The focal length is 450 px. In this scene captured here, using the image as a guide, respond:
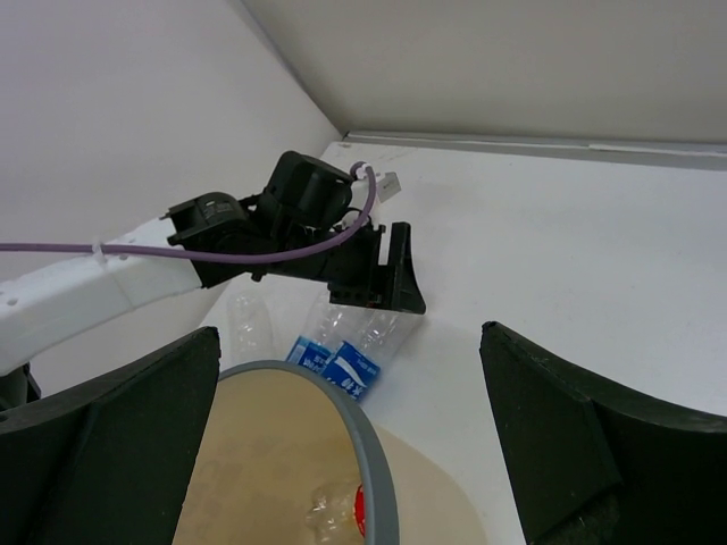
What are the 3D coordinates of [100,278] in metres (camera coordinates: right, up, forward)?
(-0.213, -0.002, 0.358)

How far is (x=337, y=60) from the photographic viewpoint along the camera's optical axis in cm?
81.1

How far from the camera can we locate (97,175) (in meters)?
0.709

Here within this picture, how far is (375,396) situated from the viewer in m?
0.561

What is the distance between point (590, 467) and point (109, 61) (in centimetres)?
83.4

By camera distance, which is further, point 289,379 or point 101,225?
point 101,225

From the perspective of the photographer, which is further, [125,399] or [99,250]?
[99,250]

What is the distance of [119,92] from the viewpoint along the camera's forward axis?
705 mm

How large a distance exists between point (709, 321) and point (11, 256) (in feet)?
2.890

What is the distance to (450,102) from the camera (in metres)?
0.727

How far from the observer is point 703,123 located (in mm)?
501

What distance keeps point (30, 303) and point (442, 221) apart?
498mm

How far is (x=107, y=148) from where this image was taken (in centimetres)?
71.0

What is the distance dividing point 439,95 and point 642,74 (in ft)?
1.013

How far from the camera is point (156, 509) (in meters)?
0.103

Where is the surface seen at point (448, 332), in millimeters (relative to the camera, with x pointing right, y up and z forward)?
(102, -70, 555)

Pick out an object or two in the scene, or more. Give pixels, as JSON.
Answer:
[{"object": "crumpled clear bottle", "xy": [244, 324]}]

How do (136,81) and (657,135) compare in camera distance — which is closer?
(657,135)
